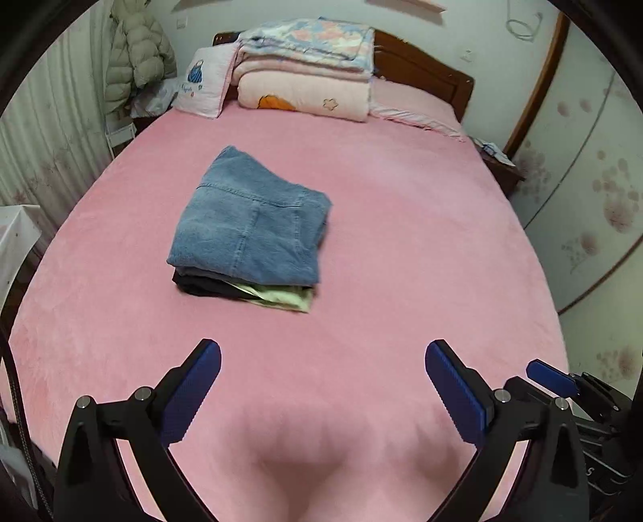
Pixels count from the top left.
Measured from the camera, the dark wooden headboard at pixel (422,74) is 1091 mm away.
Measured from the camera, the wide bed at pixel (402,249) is 582 mm away.
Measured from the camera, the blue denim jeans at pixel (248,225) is 422 mm away.
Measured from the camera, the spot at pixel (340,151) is 809 mm away.
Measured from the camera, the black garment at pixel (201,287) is 426 mm away.
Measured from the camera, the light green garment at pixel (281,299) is 434 mm away.
